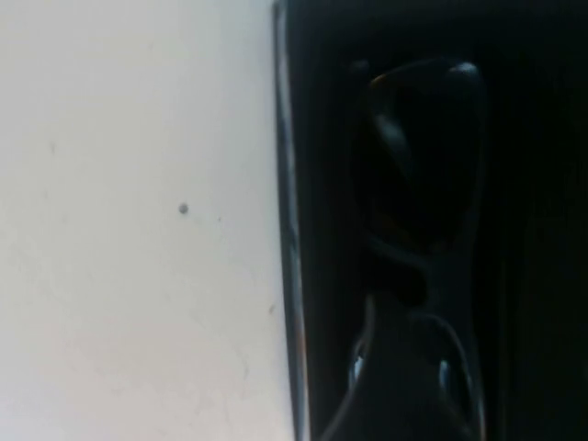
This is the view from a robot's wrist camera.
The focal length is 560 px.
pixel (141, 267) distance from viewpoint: 19.1 cm
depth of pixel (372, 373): 8.9 cm
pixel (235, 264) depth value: 19.0 cm
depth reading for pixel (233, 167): 18.6 cm
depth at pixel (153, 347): 19.4 cm
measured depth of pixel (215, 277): 19.1 cm
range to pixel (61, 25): 17.8 cm
